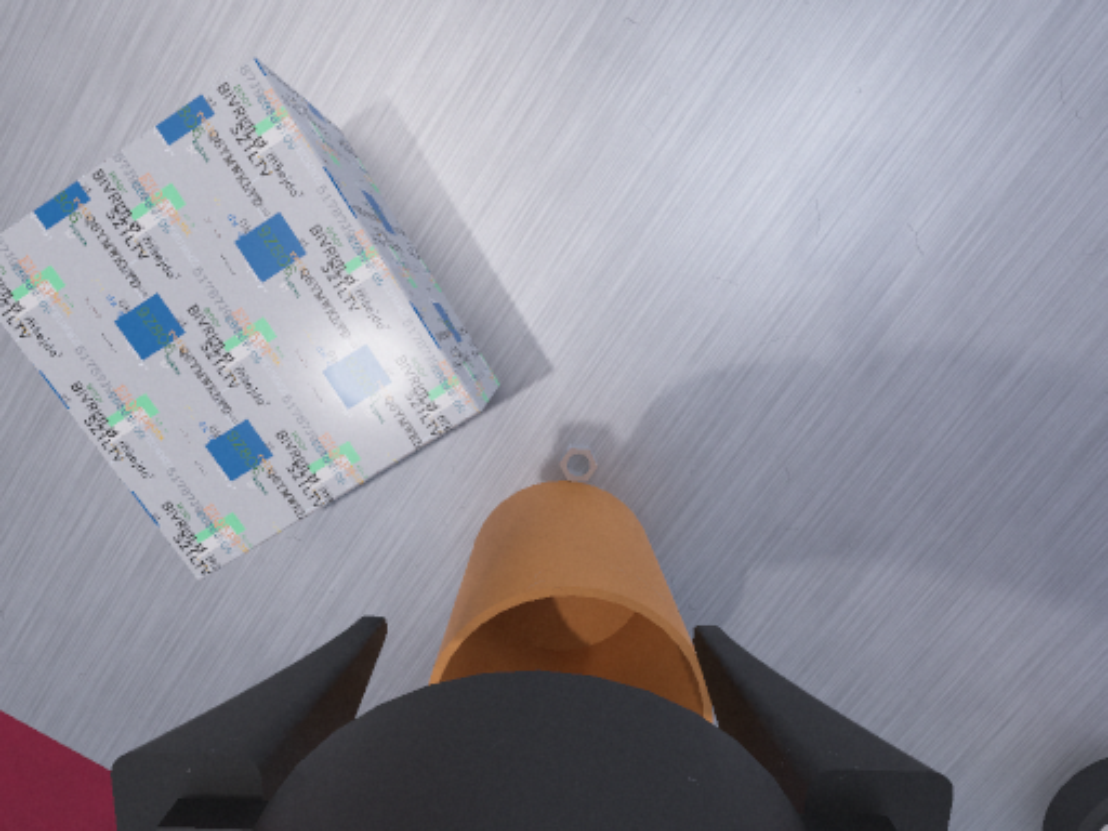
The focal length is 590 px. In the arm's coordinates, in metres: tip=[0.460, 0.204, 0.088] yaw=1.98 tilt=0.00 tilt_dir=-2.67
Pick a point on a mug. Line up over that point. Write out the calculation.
Mug: pixel (570, 632)
Going straight down, the gripper lands at: (541, 594)
Offset right in the picture ≈ 0.016 m
Offset up in the picture ≈ -0.076 m
Picture right, in the arm's axes = (cos(yaw), sin(yaw)) = (cos(1.98), sin(1.98)) = (-0.398, 0.917)
Picture up, in the arm's axes = (-sin(yaw), cos(yaw)) = (-0.917, -0.398)
Move = offset right · picture right + offset up · picture up = 0.016 · (-0.398, 0.917) + (-0.076) · (-0.917, -0.398) = (0.063, 0.045) m
Goal = tip + move = (0.460, 0.204) + (0.063, 0.045) = (0.523, 0.249) m
Distance to move = √(0.063² + 0.045²) = 0.077 m
Lined up before the move (within 0.02 m)? 0.077 ≥ 0.02, so no
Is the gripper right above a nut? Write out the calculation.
Nut: pixel (578, 475)
Going straight down, the gripper lands at: (541, 594)
Offset right in the picture ≈ 0.017 m
Offset up in the picture ≈ 0.008 m
Picture right, in the arm's axes = (cos(yaw), sin(yaw)) = (cos(1.98), sin(1.98)) = (-0.398, 0.917)
Picture up, in the arm's axes = (-sin(yaw), cos(yaw)) = (-0.917, -0.398)
Move = offset right · picture right + offset up · picture up = 0.017 · (-0.398, 0.917) + 0.008 · (-0.917, -0.398) = (-0.014, 0.012) m
Goal = tip + move = (0.460, 0.204) + (-0.014, 0.012) = (0.446, 0.216) m
Distance to move = √((-0.014)² + 0.012²) = 0.018 m
Lined up (within 0.02 m)? 0.018 < 0.02, so yes
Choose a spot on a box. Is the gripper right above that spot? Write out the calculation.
Box: pixel (239, 319)
Going straight down, the gripper lands at: (541, 594)
Offset right in the picture ≈ -0.105 m
Offset up in the picture ≈ 0.078 m
Picture right, in the arm's axes = (cos(yaw), sin(yaw)) = (cos(1.98), sin(1.98)) = (-0.398, 0.917)
Picture up, in the arm's axes = (-sin(yaw), cos(yaw)) = (-0.917, -0.398)
Move = offset right · picture right + offset up · picture up = -0.105 · (-0.398, 0.917) + 0.078 · (-0.917, -0.398) = (-0.030, -0.127) m
Goal = tip + move = (0.460, 0.204) + (-0.030, -0.127) = (0.430, 0.077) m
Distance to move = √((-0.030)² + (-0.127)²) = 0.130 m
Lined up (within 0.02 m)? 0.130 ≥ 0.02, so no
